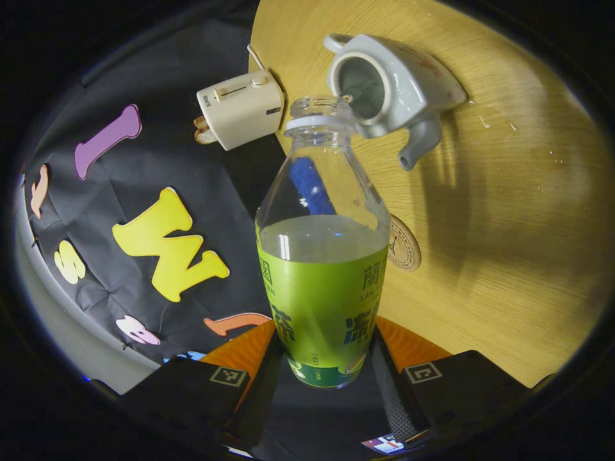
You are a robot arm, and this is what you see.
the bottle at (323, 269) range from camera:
2.7 in
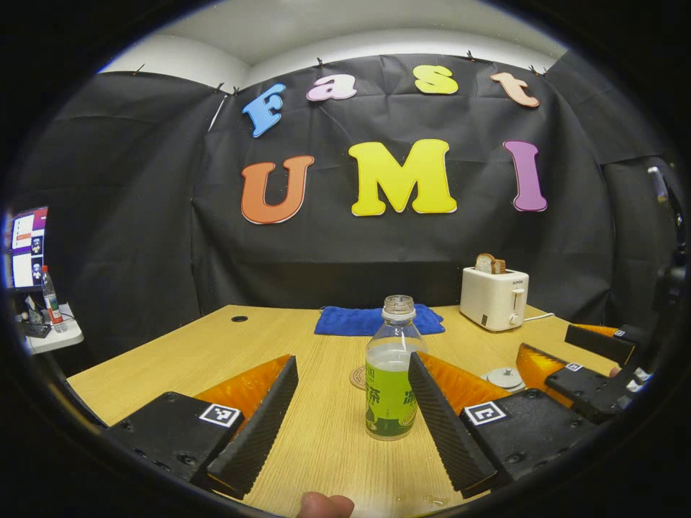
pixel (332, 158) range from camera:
27.6 in
